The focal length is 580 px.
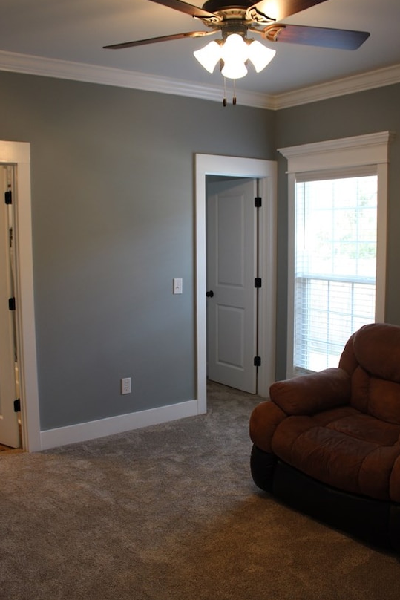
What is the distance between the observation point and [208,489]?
3.52 meters

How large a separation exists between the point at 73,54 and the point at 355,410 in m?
2.88

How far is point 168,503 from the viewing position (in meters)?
3.35

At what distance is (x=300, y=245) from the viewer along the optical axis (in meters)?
5.03

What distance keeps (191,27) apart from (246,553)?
2788 mm

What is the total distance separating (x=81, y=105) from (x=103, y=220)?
82cm

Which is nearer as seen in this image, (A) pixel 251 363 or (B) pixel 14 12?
(B) pixel 14 12

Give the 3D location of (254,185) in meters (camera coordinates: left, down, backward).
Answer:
(-0.49, -1.03, -5.21)

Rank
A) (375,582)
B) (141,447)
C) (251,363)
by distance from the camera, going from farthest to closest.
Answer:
(251,363) → (141,447) → (375,582)

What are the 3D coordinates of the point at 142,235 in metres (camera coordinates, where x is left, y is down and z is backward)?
(0.44, -0.50, -4.47)

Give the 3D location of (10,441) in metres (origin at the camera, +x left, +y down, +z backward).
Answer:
(1.37, 1.02, -4.22)

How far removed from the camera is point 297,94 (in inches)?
190

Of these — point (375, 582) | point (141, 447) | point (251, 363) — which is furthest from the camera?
point (251, 363)

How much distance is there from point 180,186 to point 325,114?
1.31 m

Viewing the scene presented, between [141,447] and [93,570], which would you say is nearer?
[93,570]

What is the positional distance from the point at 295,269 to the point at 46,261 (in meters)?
2.16

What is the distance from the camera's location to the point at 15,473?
3.76m

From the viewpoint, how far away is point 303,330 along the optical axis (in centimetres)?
507

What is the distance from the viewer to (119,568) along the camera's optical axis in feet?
8.91

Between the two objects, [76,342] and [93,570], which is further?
[76,342]

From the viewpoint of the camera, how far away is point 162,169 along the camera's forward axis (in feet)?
14.8

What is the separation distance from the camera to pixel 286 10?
2.19 m

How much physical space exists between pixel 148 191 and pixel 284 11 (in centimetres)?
238
